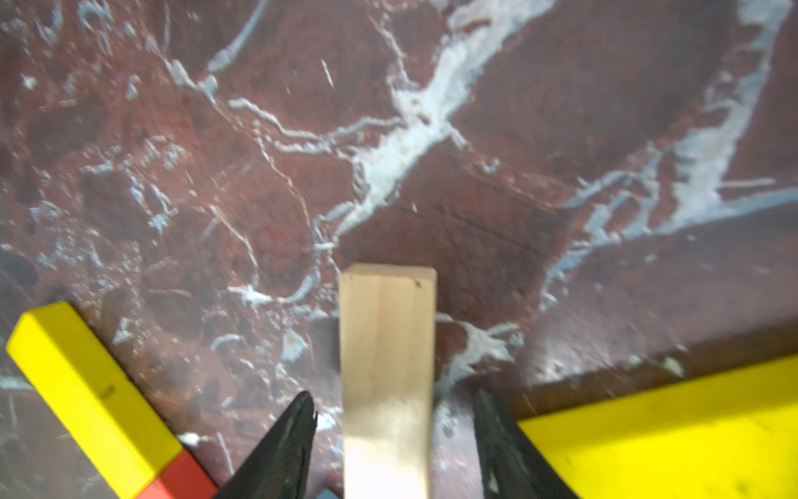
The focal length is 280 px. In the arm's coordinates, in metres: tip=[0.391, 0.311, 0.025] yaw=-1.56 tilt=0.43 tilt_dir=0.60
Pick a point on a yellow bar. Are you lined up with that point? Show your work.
Yellow bar: at (62, 357)
Where the gripper would land: (394, 404)
Offset right in the image ≈ -0.152 m
Offset up in the image ≈ -0.001 m
Image right, in the arm's axes = (cos(yaw), sin(yaw)) = (cos(-1.56), sin(-1.56)) = (0.011, -1.000)
Image up, in the arm's axes = (-sin(yaw), cos(yaw)) = (1.000, 0.011)
Move = offset right * image right + offset up * image up = -0.152 * (0.011, -1.000) + (-0.001) * (1.000, 0.011) = (-0.003, 0.152) m
Goal = tip + move = (0.391, 0.311) + (-0.003, 0.152) = (0.388, 0.463) m
Distance to move = sqrt((-0.003)^2 + 0.152^2) = 0.152 m
Lined up (within 0.02 m)? 0.152 >= 0.02, so no
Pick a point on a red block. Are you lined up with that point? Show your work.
Red block: at (181, 482)
Where the gripper would land: (394, 404)
Offset right in the image ≈ -0.101 m
Offset up in the image ≈ -0.055 m
Image right, in the arm's axes = (cos(yaw), sin(yaw)) = (cos(-1.56), sin(-1.56)) = (0.011, -1.000)
Image up, in the arm's axes = (-sin(yaw), cos(yaw)) = (1.000, 0.011)
Move = offset right * image right + offset up * image up = -0.101 * (0.011, -1.000) + (-0.055) * (1.000, 0.011) = (-0.056, 0.100) m
Goal = tip + move = (0.391, 0.311) + (-0.056, 0.100) = (0.335, 0.411) m
Distance to move = sqrt((-0.056)^2 + 0.100^2) = 0.115 m
Lined up (within 0.02 m)? 0.115 >= 0.02, so no
